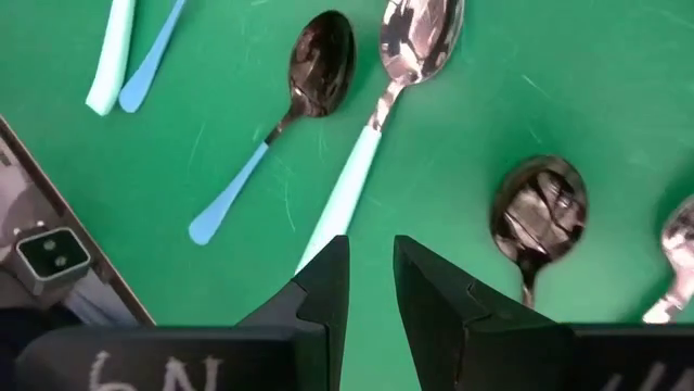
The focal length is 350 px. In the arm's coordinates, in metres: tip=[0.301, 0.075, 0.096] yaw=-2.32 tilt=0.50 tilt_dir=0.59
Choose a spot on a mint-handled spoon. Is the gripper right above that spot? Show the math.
Mint-handled spoon: pixel (373, 129)
Where the gripper would land: (449, 188)
Error right in the image ≈ -0.039 m
Error up in the image ≈ 0.032 m
Image right, in the arm's axes = (cos(yaw), sin(yaw)) = (cos(-2.32), sin(-2.32)) = (-0.681, -0.732)
Image up, in the arm's axes = (-sin(yaw), cos(yaw)) = (0.732, -0.681)
Move = error right × image right + error up × image up = -0.039 × (-0.681, -0.732) + 0.032 × (0.732, -0.681) = (0.050, 0.007) m
New position = tip + move = (0.301, 0.075) + (0.050, 0.007) = (0.351, 0.082) m
Distance to move = √(0.050² + 0.007²) = 0.050 m
Lined up (within 0.02 m)? 0.050 ≥ 0.02, so no
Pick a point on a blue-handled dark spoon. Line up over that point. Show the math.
Blue-handled dark spoon: pixel (309, 80)
Where the gripper would land: (449, 188)
Error right in the image ≈ -0.074 m
Error up in the image ≈ 0.057 m
Image right, in the arm's axes = (cos(yaw), sin(yaw)) = (cos(-2.32), sin(-2.32)) = (-0.681, -0.732)
Image up, in the arm's axes = (-sin(yaw), cos(yaw)) = (0.732, -0.681)
Move = error right × image right + error up × image up = -0.074 × (-0.681, -0.732) + 0.057 × (0.732, -0.681) = (0.092, 0.015) m
New position = tip + move = (0.301, 0.075) + (0.092, 0.015) = (0.393, 0.090) m
Distance to move = √(0.092² + 0.015²) = 0.093 m
Lined up before the move (within 0.02 m)? 0.093 ≥ 0.02, so no
